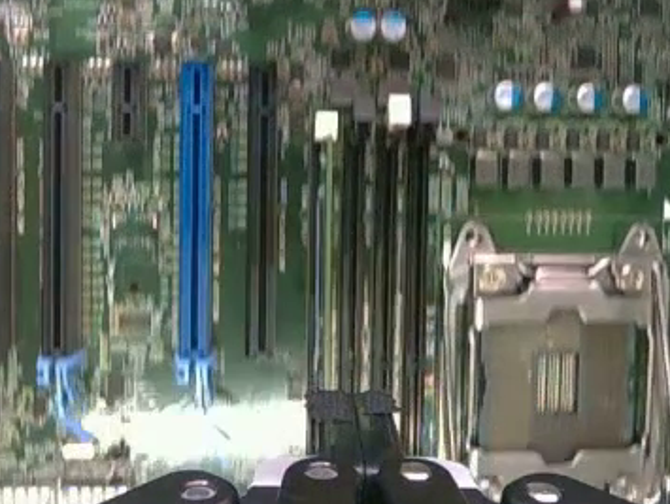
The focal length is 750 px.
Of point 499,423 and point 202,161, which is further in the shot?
point 499,423

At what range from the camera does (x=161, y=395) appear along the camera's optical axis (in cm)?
24.0

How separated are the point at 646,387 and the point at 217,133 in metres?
0.163

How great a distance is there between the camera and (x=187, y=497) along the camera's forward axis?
0.333ft

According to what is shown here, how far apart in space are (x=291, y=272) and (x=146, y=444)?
0.072 m

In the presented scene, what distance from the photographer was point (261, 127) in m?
0.224

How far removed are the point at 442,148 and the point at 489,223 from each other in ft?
0.095

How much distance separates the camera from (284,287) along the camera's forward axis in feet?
0.784

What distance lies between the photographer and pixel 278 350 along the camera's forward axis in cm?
24.1

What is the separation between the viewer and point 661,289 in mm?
246

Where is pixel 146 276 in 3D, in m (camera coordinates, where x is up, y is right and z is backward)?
(-0.007, -0.060, -0.235)

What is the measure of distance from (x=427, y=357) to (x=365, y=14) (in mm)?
110

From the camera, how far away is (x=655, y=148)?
24.4 centimetres

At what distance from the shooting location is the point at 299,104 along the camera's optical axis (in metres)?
0.232

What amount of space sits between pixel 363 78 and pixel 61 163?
97 mm

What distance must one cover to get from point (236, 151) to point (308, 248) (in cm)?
3.8

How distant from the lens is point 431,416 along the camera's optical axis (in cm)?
24.6

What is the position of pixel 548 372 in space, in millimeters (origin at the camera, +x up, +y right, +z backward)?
(-39, 69, -247)

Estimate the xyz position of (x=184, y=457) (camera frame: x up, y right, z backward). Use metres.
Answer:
(-0.065, -0.048, -0.243)
